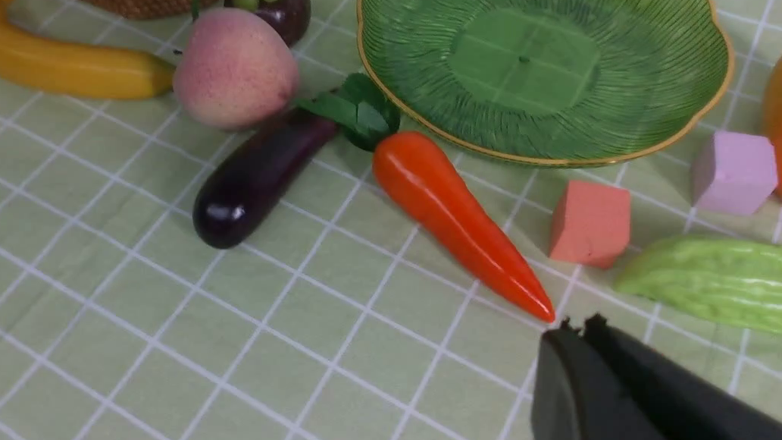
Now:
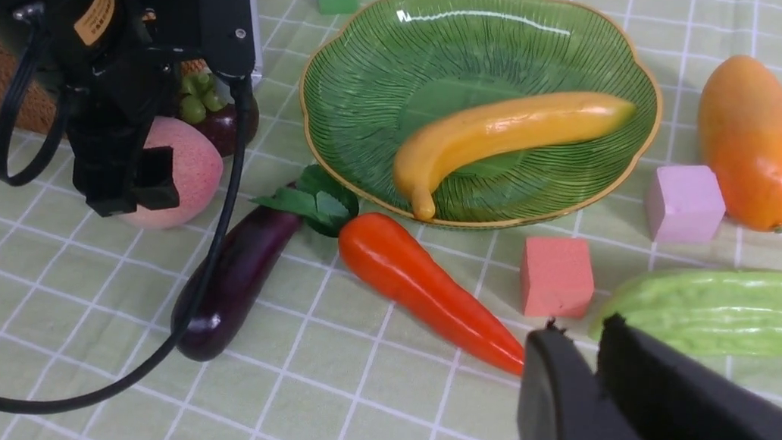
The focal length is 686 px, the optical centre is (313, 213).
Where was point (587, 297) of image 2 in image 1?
[618, 249]
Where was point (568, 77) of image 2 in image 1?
[637, 27]
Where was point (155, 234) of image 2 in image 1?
[187, 119]
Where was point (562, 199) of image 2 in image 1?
[609, 149]
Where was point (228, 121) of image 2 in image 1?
[279, 15]
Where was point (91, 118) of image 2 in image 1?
moved
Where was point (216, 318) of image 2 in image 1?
[239, 209]
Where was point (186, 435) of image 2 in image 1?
[193, 317]
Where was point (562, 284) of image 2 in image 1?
[597, 231]
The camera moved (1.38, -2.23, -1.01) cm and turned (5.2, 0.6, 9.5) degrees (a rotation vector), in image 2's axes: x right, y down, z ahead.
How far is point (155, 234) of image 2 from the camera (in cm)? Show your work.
Same point in image 1: (187, 119)
Lens distortion: small
With the camera's turn undone = (187, 119) rotated by (-5.2, -0.6, -9.5) degrees = (172, 204)
Shift in y = 204 - 234 = -30 px
Pixels from centre = 204 - 213 = -9 px
Depth = (focal length * move down - pixels from centre * move ahead) / shift = (686 * (-2.23) - (-9) * (-1.01)) / (-30) = (-1529.78 - 9.09) / (-30) = -1538.87 / (-30) = 51.3 cm
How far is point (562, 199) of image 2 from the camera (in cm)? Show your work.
Same point in image 1: (609, 149)
Lens distortion: small
With the camera's turn undone = (609, 149) rotated by (-5.2, -0.6, -9.5) degrees = (589, 165)
Shift in y = 165 - 199 = -34 px
Pixels from centre = 165 - 213 = -48 px
Depth = (focal length * move down - pixels from centre * move ahead) / shift = (686 * (-2.23) - (-48) * (-1.01)) / (-34) = (-1529.78 - 48.48) / (-34) = -1578.26 / (-34) = 46.4 cm
